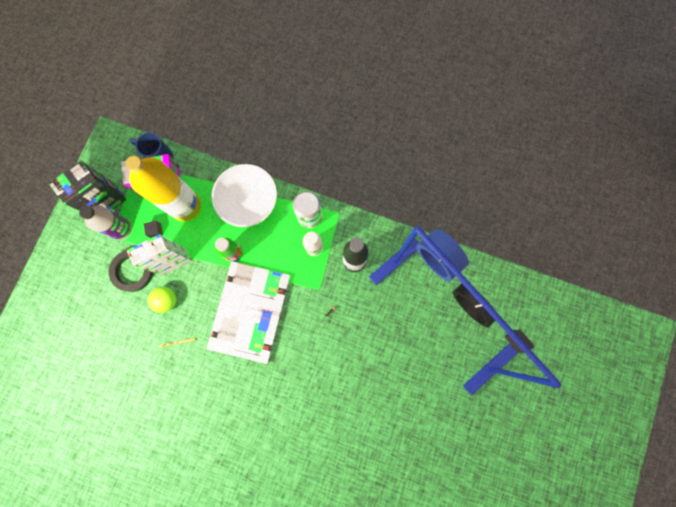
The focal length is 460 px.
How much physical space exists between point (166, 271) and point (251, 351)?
0.31m

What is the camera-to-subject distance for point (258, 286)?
3.895ft

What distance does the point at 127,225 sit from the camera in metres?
1.20

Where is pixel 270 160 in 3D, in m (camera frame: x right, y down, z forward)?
(-0.316, -0.439, 2.152)

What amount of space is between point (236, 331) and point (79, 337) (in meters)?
0.41

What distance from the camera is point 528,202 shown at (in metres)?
2.10

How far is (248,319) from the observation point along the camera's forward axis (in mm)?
1172

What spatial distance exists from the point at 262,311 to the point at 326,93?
1391 millimetres

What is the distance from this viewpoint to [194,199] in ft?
3.90

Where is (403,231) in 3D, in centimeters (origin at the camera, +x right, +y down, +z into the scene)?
(17.5, -5.8, 122.4)

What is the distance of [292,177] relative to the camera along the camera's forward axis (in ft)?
7.00

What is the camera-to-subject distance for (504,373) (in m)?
1.03

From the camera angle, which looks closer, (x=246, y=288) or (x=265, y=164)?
(x=246, y=288)

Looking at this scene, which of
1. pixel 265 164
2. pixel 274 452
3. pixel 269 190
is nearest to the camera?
pixel 274 452

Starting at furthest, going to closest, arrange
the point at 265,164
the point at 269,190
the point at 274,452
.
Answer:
1. the point at 265,164
2. the point at 269,190
3. the point at 274,452

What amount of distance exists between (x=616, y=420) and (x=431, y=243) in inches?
29.10

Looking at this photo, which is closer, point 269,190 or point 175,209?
point 175,209

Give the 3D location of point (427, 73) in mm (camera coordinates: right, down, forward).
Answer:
(432, -875, 2219)

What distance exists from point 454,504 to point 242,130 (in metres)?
1.76

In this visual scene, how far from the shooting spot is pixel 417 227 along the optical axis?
0.84 meters

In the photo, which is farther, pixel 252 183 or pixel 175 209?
pixel 252 183

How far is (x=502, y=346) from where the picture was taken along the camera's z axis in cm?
116.6

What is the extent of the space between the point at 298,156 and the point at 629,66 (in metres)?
1.66
